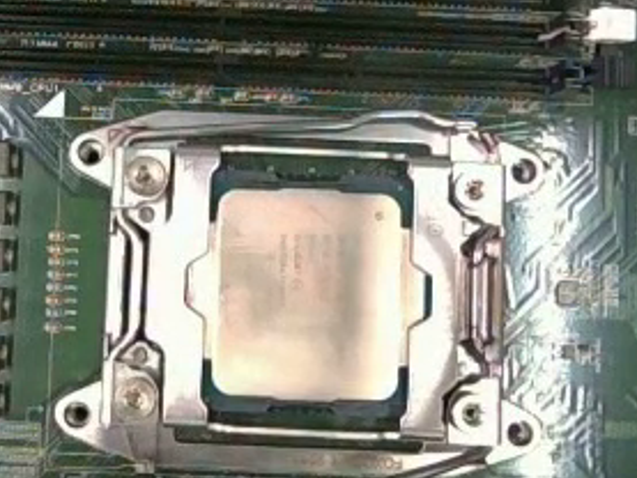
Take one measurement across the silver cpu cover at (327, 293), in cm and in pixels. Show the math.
True size ~ 8.2 cm
Edge pixels: (110, 291), (503, 295)
Size in the image = sqrt((503 - 110)**2 + (295 - 291)**2) = 393 px
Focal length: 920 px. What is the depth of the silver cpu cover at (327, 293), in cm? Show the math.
Distance from the camera = focal length * true size / size in the image = 920 * 8.2 / 393 = 19.2 cm
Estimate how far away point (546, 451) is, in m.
0.193
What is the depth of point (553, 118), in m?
0.200
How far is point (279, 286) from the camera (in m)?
0.189
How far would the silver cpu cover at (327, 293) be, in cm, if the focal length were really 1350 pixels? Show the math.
Distance from the camera = focal length * true size / size in the image = 1350 * 8.2 / 393 = 28.2 cm
